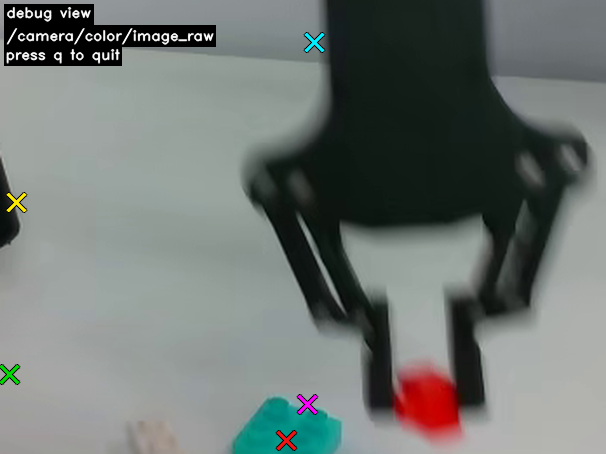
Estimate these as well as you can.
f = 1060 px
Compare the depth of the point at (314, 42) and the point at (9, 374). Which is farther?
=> the point at (314, 42)
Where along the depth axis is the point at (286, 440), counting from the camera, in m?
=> 0.386 meters
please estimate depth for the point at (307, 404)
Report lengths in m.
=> 0.420 meters
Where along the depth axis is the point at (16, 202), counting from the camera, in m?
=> 0.573 meters
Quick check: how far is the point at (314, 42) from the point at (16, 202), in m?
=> 0.343 meters
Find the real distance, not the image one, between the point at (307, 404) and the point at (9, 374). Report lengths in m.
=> 0.121 meters
